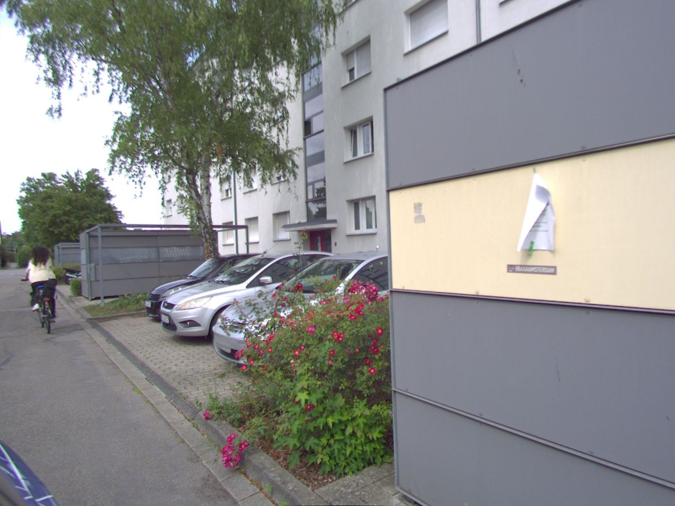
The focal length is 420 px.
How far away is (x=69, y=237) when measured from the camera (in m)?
29.8

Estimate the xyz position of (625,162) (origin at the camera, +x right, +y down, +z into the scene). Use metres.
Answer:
(0.97, -0.30, 1.40)

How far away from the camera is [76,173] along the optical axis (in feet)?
104

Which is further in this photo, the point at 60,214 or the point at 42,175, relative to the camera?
the point at 42,175

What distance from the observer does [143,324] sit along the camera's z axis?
955 centimetres

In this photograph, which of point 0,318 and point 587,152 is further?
point 0,318

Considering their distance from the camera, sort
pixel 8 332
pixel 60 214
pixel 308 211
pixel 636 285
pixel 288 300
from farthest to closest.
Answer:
pixel 60 214, pixel 308 211, pixel 8 332, pixel 288 300, pixel 636 285

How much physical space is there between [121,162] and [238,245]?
15626 millimetres

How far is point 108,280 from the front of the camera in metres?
14.5

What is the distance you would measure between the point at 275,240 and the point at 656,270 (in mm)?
19854

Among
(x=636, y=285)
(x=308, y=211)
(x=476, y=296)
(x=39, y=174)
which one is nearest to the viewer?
(x=636, y=285)

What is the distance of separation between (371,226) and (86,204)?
24880 mm

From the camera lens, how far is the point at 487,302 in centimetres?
389

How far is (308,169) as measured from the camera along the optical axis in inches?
737

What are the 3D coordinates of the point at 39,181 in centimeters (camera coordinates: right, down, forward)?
(-3750, -879, 5344)

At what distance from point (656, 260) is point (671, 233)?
0.34 feet

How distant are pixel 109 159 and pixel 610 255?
9305 mm

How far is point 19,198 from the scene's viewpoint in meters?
53.6

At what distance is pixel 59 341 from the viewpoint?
25.3 feet

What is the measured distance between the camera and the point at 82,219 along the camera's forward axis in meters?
31.6

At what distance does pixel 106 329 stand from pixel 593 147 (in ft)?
31.6

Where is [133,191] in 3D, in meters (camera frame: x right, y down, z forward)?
(-5.91, -1.75, 12.30)

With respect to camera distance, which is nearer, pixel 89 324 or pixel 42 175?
pixel 89 324
